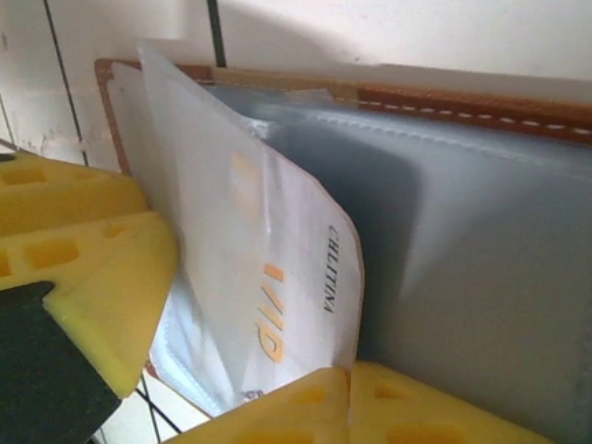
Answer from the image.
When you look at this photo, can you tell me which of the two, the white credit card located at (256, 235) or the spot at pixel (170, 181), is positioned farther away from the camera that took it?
The spot at pixel (170, 181).
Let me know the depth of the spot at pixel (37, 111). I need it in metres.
Approx. 0.227 metres.
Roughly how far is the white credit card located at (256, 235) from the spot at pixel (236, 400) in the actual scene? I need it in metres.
Approx. 0.053 metres.
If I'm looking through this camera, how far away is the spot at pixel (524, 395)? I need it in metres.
Approx. 0.074 metres.
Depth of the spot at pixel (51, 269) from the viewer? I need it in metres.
Approx. 0.112 metres.
